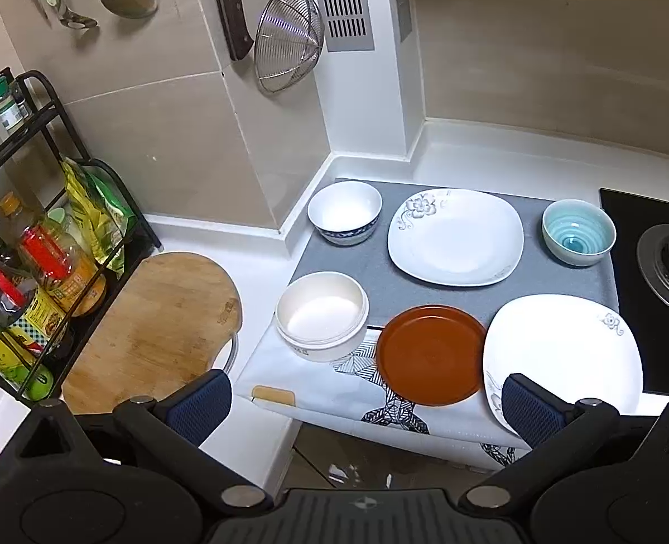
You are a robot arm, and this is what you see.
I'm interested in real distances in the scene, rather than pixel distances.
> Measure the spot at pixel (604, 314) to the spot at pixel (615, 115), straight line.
41.4 centimeters
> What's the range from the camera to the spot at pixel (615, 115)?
62.0 centimeters
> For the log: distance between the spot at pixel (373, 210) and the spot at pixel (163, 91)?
35.7 centimeters
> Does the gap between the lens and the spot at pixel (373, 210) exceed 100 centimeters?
No
